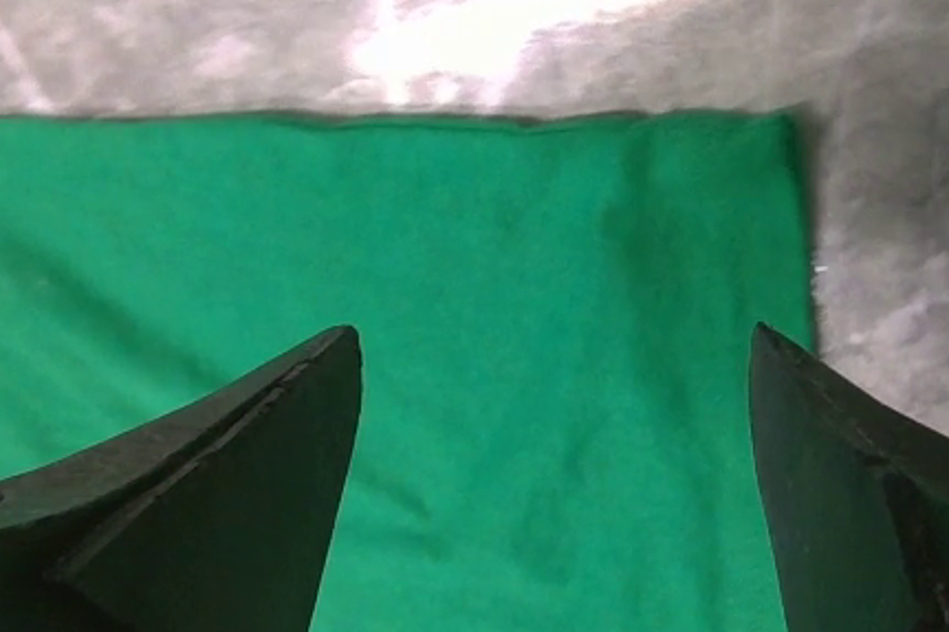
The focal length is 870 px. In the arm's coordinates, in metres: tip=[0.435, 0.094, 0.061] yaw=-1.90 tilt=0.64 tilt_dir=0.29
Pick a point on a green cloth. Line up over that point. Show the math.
Green cloth: pixel (551, 597)
Spot straight below the gripper: (648, 254)
Offset right in the image ≈ -0.025 m
Offset up in the image ≈ -0.105 m
Image right, in the arm's axes = (cos(yaw), sin(yaw)) = (cos(-1.90), sin(-1.90)) = (-0.323, -0.946)
Image up, in the arm's axes = (-sin(yaw), cos(yaw)) = (0.946, -0.323)
Move = offset right × image right + offset up × image up = -0.025 × (-0.323, -0.946) + (-0.105) × (0.946, -0.323) = (-0.091, 0.058) m
Goal = tip + move = (0.435, 0.094) + (-0.091, 0.058) = (0.344, 0.152) m
Distance to move = √((-0.091)² + 0.058²) = 0.108 m
Lined up before the move (within 0.02 m)? 0.108 ≥ 0.02, so no
